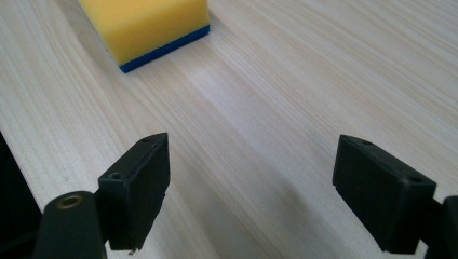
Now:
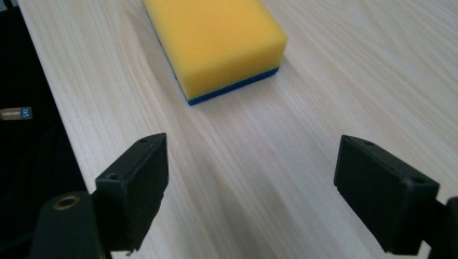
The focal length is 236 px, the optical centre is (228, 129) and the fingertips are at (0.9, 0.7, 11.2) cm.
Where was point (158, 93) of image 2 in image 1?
[91, 66]
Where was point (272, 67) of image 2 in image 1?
[202, 25]
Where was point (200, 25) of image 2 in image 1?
out of view
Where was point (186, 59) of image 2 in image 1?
[103, 15]
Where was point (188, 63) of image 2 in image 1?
[106, 19]
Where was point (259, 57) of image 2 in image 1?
[182, 12]
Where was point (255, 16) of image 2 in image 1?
out of view
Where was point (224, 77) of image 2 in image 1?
[150, 36]
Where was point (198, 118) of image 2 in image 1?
[136, 86]
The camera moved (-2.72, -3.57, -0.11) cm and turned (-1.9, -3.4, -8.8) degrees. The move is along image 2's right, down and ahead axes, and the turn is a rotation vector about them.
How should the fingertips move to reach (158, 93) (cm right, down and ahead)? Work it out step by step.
In image 1: (91, 66)
Lens distortion: small
Without the rotation = (91, 66) rotated by (1.9, 3.4, 8.8) degrees = (119, 41)
Shift in y = 41 - 93 = -52 px
Pixels from centre = 41 - 129 = -88 px
Depth = (focal length · move down - pixels from centre · move ahead) / shift = (236 · (-3.57) - (-88) · (-0.11)) / (-52) = (-842.52 - 9.68) / (-52) = -852.2 / (-52) = 16.4 cm
Right of the camera = (x - centre x) · depth / focal length = (158 - 228) · 16.4 / 236 = -4.9 cm
Down from the camera = (y - centre y) · depth / focal length = (93 - 129) · 16.4 / 236 = -2.5 cm
Offset = (right, down, depth) - fingertips = (-4.9, -2.5, 16.4) - (0.9, 0.7, 11.2) = (-5.8, -3.2, 5.2) cm
Between the fingers? no
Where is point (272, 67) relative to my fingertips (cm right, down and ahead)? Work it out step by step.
In image 1: (202, 25)
Lens distortion: small
Without the rotation = (202, 25) rotated by (1.9, 3.4, 8.8) degrees = (233, 14)
Shift in y = 14 - 67 = -53 px
Pixels from centre = 14 - 129 = -115 px
Depth = (focal length · move down - pixels from centre · move ahead) / shift = (236 · (-3.57) - (-115) · (-0.11)) / (-53) = (-842.52 - 12.65) / (-53) = -855.17 / (-53) = 16.1 cm
Right of the camera = (x - centre x) · depth / focal length = (272 - 228) · 16.1 / 236 = 3.0 cm
Down from the camera = (y - centre y) · depth / focal length = (67 - 129) · 16.1 / 236 = -4.2 cm
Offset = (right, down, depth) - fingertips = (3.0, -4.2, 16.1) - (0.9, 0.7, 11.2) = (2.1, -4.9, 4.9) cm
Between the fingers? no
